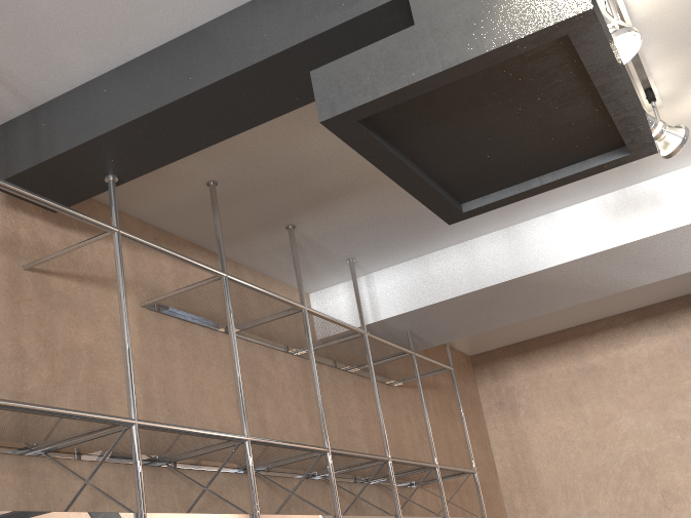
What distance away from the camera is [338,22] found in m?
2.20

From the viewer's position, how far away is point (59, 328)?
2.84m

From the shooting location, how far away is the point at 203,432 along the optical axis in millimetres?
2708

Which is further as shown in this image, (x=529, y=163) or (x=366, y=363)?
(x=366, y=363)

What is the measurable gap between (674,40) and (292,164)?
4.34ft

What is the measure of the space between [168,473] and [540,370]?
12.9 ft

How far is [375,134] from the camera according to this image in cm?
196

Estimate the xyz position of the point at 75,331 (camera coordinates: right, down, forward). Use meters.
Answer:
(-0.87, 0.23, 2.91)

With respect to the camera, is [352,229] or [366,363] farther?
[366,363]

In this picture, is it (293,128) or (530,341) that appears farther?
(530,341)

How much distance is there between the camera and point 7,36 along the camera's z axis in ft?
7.56

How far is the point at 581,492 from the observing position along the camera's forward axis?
20.2 ft

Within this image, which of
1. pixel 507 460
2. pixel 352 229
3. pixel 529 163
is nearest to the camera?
pixel 529 163

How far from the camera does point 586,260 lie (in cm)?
404

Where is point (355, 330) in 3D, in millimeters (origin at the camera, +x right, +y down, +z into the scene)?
(45, 316, 4003)

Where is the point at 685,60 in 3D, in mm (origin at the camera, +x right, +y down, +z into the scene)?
(1122, -658, 3036)

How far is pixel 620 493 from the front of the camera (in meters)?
6.05

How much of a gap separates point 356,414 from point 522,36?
10.5 ft

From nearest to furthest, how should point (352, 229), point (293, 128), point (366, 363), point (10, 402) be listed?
point (10, 402) → point (293, 128) → point (352, 229) → point (366, 363)

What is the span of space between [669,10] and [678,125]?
52 cm

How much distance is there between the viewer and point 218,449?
9.76 ft

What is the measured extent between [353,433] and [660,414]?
2553mm

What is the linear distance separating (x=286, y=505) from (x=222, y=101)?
1.96 metres
